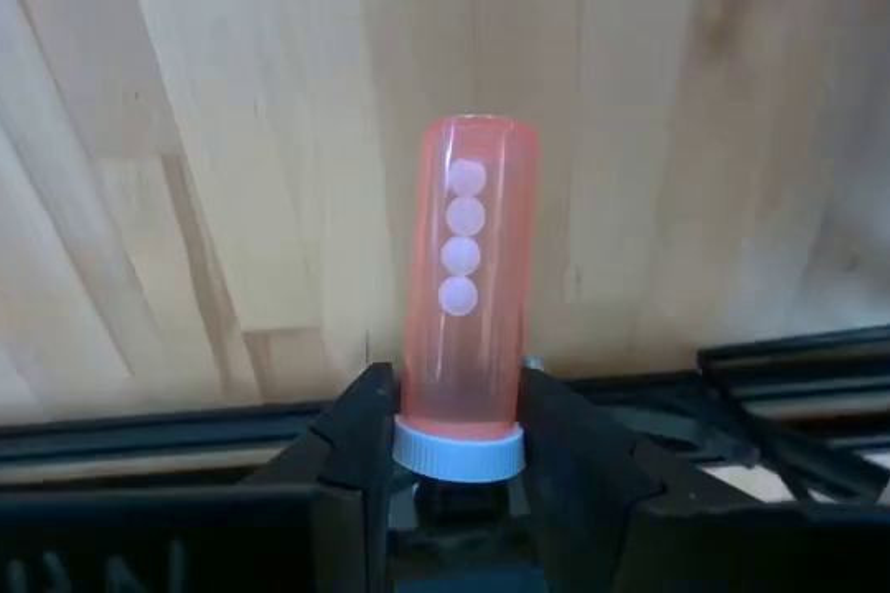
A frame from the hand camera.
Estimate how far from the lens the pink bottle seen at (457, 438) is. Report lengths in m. Looks like 0.092 meters.
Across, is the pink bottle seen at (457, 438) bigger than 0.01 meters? yep
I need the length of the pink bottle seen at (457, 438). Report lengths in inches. Estimated 2.5 inches.
